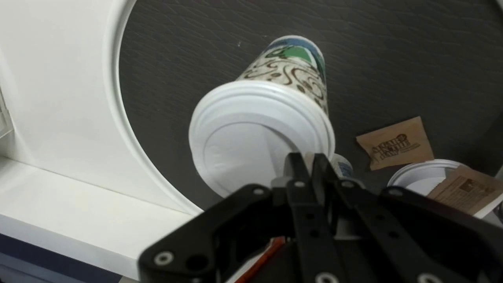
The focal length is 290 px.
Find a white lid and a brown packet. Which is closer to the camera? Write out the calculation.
White lid: at (257, 121), depth ≈ 16.1 cm
Brown packet: at (395, 144), depth ≈ 28.2 cm
Depths: 16.1 < 28.2
Answer: white lid
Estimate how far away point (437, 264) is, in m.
0.07
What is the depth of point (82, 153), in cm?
47.3
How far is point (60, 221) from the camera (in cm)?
47.8
